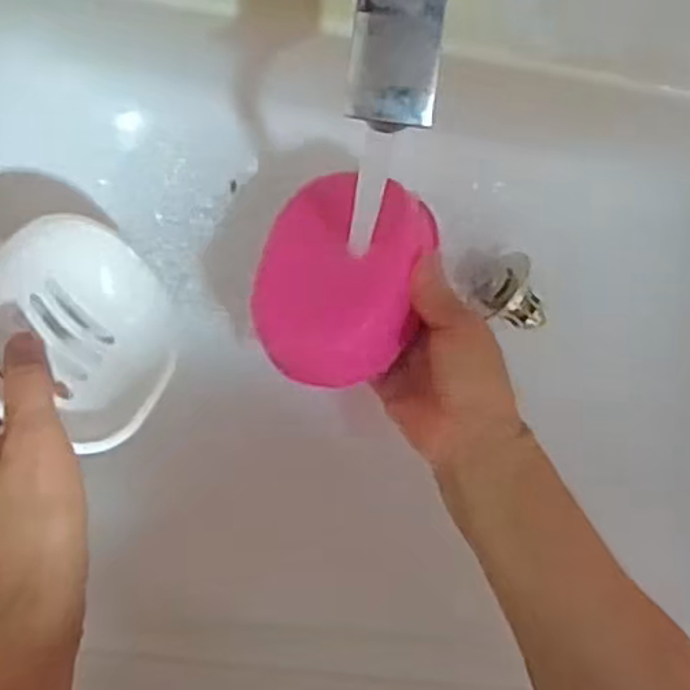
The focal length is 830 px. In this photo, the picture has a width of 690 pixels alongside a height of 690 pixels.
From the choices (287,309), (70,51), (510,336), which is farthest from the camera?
(510,336)

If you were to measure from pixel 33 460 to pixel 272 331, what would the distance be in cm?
15.6

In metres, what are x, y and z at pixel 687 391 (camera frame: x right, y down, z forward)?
(0.229, 0.031, 0.533)

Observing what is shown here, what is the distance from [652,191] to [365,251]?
0.203 meters

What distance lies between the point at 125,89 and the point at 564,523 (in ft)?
1.273

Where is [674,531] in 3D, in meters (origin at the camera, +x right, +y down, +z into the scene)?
(0.220, 0.125, 0.534)

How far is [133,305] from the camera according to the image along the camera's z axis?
0.505m

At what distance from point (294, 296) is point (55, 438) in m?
0.152

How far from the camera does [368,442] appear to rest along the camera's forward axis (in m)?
0.523

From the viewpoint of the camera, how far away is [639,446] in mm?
552

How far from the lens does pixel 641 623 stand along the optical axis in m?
0.359

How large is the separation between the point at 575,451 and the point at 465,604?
0.156 m

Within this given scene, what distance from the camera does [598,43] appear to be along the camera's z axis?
52.6cm

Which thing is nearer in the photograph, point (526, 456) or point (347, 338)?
point (526, 456)

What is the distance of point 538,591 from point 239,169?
1.185 feet

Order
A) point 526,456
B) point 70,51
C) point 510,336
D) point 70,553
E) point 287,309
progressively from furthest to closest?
point 510,336, point 70,51, point 287,309, point 526,456, point 70,553

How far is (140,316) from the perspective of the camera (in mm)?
507

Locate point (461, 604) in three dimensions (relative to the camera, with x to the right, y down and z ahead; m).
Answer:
(0.069, 0.151, 0.477)

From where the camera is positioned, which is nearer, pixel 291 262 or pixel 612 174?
pixel 291 262

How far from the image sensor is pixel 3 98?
51.7 cm

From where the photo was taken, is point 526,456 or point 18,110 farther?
point 18,110

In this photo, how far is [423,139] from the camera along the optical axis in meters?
0.588

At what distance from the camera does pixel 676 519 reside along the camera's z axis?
534 mm
